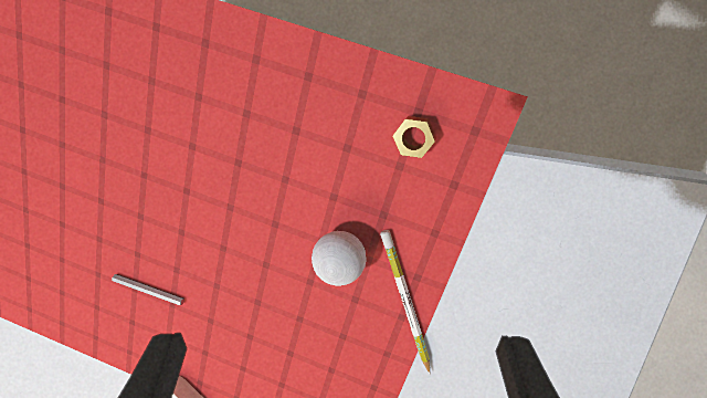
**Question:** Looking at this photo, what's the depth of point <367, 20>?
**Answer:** Relative to the camera, point <367, 20> sits at a depth of 97 cm.

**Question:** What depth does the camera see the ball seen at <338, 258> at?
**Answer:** Seen from the camera, the ball seen at <338, 258> lies at a depth of 33 cm.

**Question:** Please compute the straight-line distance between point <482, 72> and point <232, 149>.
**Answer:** The 3D distance between point <482, 72> and point <232, 149> comes to 73 cm.

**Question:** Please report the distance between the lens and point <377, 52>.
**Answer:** The camera is separated from point <377, 52> by 31 cm.

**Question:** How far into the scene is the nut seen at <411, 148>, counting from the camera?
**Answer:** The nut seen at <411, 148> has a depth from the camera of 32 cm.

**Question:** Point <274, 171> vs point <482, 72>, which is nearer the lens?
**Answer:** Checking point <274, 171> against point <482, 72>, the one with less depth is point <274, 171>.

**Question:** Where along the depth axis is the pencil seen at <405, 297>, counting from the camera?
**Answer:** From where the picture was taken, the pencil seen at <405, 297> is about 37 cm away.

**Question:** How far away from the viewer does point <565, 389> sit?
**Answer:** The range from the camera to point <565, 389> is 37 cm.

